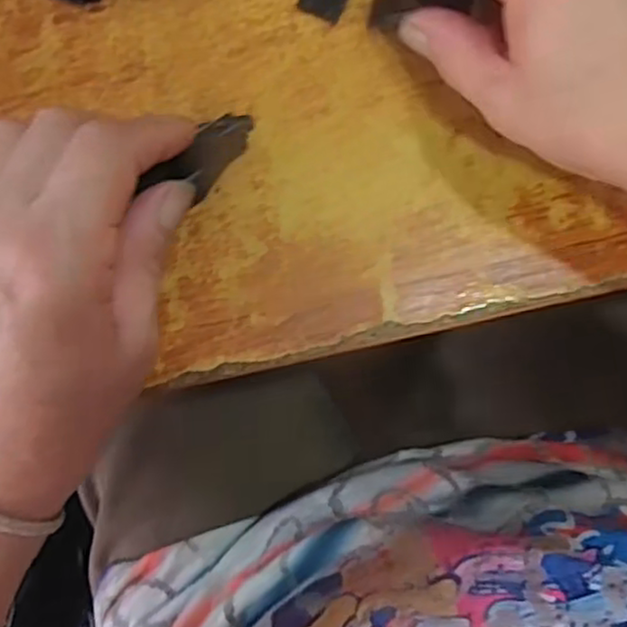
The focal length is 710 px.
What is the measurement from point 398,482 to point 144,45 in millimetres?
254

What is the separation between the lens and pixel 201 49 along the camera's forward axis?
0.285m

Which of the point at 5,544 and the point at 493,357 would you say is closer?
the point at 5,544

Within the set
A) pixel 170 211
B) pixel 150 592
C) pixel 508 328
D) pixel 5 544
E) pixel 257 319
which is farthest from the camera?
pixel 508 328

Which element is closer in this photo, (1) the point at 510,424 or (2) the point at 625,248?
(2) the point at 625,248

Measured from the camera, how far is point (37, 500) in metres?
0.214

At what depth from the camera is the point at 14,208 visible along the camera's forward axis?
0.661 feet

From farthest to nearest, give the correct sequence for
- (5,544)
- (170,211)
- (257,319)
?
(257,319)
(170,211)
(5,544)

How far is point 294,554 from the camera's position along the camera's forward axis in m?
0.369

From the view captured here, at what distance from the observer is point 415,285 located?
0.914 feet

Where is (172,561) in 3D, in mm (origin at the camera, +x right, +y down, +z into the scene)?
(-78, 136, 395)

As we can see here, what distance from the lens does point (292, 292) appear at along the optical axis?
277 millimetres

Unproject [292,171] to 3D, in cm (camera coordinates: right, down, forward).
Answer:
(-0.9, -5.7, 28.2)

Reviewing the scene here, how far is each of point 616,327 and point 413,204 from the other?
229 mm

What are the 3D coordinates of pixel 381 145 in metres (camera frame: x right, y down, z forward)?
(0.027, -0.067, 0.285)

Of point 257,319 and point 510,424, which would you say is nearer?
point 257,319

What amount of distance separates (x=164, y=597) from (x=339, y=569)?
0.118 meters

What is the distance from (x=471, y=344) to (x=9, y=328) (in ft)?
1.123

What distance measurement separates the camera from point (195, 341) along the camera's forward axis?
0.898ft

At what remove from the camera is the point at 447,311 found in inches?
10.96

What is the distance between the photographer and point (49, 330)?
0.196 m

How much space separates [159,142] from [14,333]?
0.078 metres

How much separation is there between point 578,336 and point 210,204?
0.918 feet
